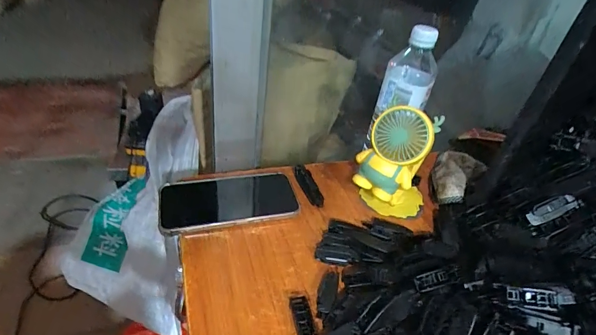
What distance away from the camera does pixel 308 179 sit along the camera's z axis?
47.2 centimetres

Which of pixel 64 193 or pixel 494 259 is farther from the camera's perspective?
pixel 64 193

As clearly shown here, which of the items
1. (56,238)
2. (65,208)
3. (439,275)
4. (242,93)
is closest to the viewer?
(439,275)

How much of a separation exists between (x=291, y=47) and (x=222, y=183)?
1.619 feet

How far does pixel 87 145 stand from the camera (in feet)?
4.649

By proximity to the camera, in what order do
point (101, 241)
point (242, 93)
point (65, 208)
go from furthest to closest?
point (65, 208), point (101, 241), point (242, 93)

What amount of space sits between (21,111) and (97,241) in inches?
44.52

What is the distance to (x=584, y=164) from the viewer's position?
0.370 meters

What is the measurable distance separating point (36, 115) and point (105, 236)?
109.1 cm

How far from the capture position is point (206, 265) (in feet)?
1.206

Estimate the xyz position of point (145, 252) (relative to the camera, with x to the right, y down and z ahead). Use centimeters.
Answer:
(-27.9, 15.6, 63.7)

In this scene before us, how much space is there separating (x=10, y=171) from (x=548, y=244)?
5.289ft

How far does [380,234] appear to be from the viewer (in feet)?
1.360

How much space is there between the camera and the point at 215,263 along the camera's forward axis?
372 mm

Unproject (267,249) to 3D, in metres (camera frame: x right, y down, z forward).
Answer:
(-0.035, 0.093, 0.394)

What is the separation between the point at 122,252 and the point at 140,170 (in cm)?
47.4

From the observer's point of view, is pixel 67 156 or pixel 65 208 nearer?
pixel 65 208

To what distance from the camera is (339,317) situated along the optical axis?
32.8cm

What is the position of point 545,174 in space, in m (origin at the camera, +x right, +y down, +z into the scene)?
(0.268, 0.008, 0.375)

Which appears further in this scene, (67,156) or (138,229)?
(67,156)

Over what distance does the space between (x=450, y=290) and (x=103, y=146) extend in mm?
1445

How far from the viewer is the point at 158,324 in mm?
604

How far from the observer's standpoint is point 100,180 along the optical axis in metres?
1.218
